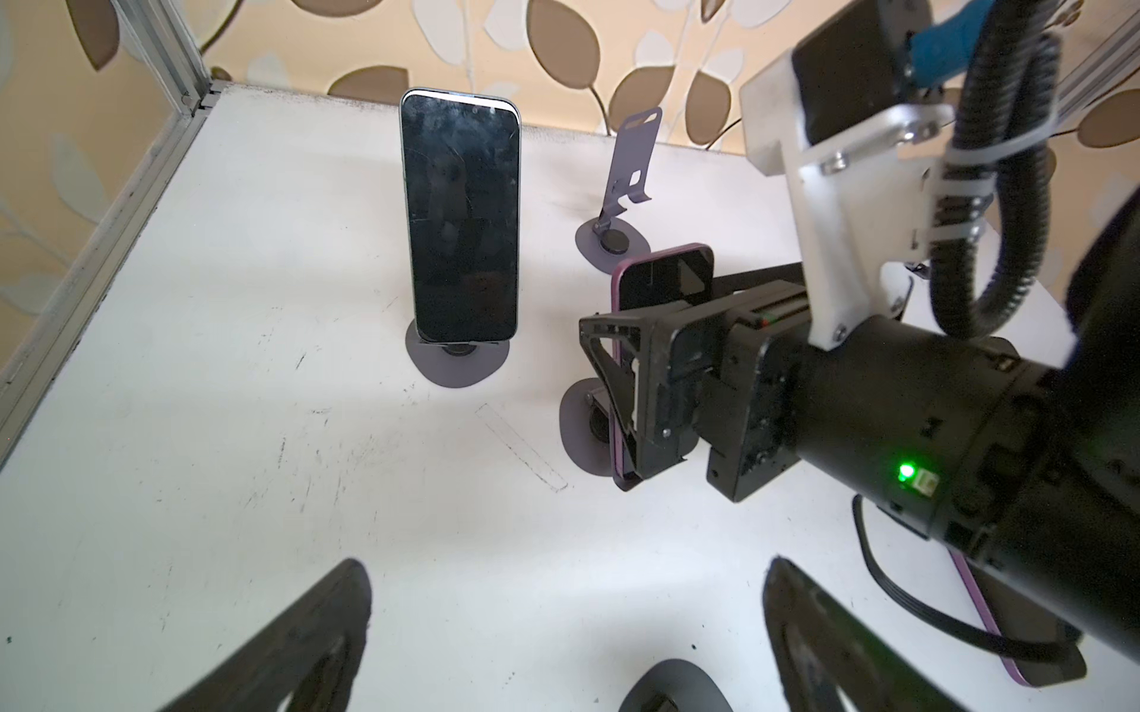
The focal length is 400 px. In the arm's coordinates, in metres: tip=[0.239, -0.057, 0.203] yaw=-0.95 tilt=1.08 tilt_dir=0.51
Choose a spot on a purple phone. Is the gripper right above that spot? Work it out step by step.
Purple phone: at (667, 277)
Where the gripper would land: (500, 623)
Error right in the image ≈ 0.070 m
Error up in the image ≈ 0.153 m
Image right, in the arm's axes = (cos(yaw), sin(yaw)) = (cos(-0.95), sin(-0.95)) = (0.582, -0.813)
Image up, in the arm's axes = (-sin(yaw), cos(yaw)) = (0.813, 0.582)
Move = error right × image right + error up × image up = 0.070 × (0.582, -0.813) + 0.153 × (0.813, 0.582) = (0.165, 0.032) m
Target = tip + move = (0.239, -0.057) + (0.165, 0.032) = (0.404, -0.025) m
Distance to move = √(0.165² + 0.032²) = 0.168 m
Lined up (within 0.02 m)? 0.168 ≥ 0.02, so no
